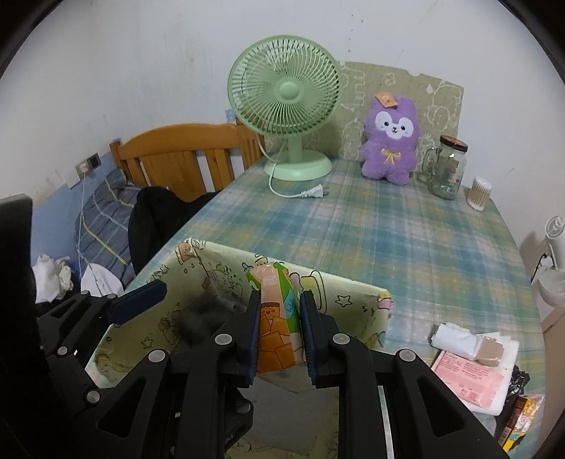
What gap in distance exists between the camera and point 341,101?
0.464m

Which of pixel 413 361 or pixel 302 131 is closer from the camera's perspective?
pixel 413 361

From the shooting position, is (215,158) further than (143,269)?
Yes

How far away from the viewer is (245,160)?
0.657m

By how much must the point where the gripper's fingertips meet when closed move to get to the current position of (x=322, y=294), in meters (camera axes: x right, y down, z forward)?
(0.032, 0.005, 0.040)

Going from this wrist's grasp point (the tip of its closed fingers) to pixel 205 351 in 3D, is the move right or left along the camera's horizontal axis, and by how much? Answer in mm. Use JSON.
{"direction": "left", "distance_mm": 29}

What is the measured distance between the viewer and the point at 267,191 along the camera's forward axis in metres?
0.459

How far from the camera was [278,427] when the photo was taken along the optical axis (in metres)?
0.148

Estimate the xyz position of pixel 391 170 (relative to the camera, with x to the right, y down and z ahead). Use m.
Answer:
(0.253, -0.165, 0.431)

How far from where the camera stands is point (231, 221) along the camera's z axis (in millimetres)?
391

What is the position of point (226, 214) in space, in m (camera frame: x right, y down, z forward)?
(-0.105, -0.056, 0.410)

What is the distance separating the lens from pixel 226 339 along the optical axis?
7.9 centimetres

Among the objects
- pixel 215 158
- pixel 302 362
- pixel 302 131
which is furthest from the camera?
pixel 215 158

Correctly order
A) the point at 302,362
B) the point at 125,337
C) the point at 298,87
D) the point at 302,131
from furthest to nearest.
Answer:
the point at 302,131 → the point at 298,87 → the point at 125,337 → the point at 302,362

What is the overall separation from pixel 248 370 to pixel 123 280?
0.831 metres

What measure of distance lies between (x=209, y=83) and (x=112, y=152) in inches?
32.60

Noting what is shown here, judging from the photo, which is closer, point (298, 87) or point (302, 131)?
point (298, 87)

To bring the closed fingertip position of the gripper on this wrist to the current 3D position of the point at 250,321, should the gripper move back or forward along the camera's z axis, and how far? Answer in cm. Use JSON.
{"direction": "back", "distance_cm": 3.7}

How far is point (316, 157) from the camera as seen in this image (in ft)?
1.742

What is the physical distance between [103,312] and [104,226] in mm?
911

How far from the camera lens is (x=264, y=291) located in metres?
0.114

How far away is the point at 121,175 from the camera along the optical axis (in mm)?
934

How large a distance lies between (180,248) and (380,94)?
53.0cm

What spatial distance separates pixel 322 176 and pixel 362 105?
227 mm

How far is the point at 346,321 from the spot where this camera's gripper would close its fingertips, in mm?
80

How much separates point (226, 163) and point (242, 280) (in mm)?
615

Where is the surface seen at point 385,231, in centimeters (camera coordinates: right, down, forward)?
(17.6, -1.9, 33.8)
